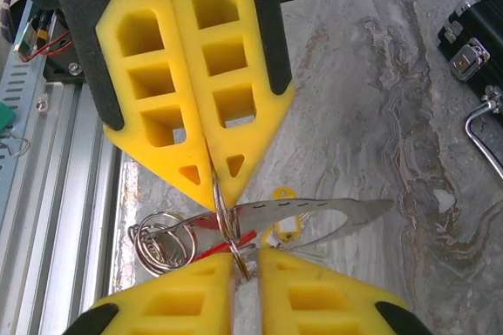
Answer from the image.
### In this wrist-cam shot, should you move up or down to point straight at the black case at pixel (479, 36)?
Up

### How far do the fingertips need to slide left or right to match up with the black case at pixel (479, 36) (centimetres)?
Right 22 cm

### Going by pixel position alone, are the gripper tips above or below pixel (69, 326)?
Above

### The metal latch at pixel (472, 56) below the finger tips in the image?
No

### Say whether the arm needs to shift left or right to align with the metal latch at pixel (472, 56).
Right

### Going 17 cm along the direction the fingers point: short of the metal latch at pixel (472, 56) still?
Yes

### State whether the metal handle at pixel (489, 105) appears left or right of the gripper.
Right

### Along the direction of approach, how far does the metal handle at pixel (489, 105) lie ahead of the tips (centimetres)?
23 cm

